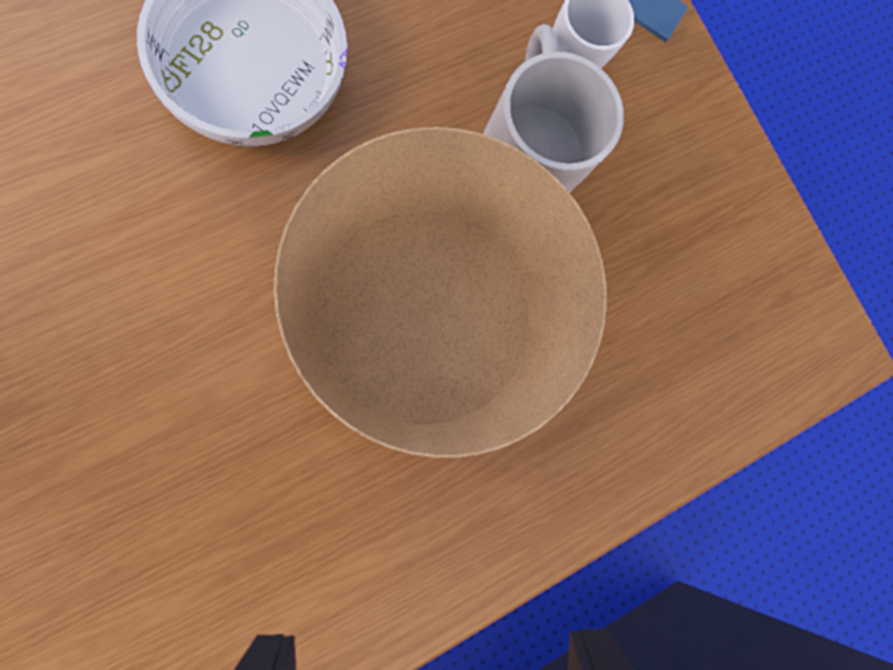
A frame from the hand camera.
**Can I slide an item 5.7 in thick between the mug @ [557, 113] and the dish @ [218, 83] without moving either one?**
no

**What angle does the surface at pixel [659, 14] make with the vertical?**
about 90 deg

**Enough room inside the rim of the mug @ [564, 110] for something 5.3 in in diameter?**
no

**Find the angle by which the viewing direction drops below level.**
about 77 deg

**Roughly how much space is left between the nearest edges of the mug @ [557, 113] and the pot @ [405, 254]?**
about 0.5 in

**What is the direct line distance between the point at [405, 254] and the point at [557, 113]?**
about 5.9 in

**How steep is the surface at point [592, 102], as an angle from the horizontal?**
about 90 deg

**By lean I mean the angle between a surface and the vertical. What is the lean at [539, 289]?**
about 16 deg

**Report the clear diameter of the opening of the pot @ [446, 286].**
about 7.1 in

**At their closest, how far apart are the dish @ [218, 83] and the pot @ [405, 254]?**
about 2.3 in

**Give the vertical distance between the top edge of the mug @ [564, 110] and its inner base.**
about 2.5 in

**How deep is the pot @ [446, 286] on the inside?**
about 3.5 in

